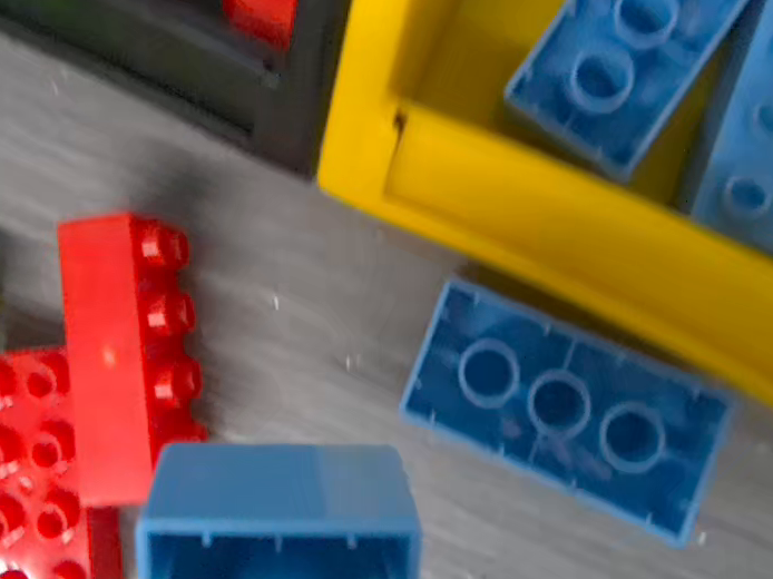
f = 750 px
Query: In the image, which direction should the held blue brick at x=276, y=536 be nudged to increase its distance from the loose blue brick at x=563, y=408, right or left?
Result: left
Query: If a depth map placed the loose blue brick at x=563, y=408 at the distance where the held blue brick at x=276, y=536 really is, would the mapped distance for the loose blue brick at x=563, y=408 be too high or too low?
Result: too low
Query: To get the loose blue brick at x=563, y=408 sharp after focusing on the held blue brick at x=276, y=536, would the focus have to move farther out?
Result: yes
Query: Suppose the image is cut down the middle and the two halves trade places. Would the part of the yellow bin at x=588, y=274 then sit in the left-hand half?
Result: yes
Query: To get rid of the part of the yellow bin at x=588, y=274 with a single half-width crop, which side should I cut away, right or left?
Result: right
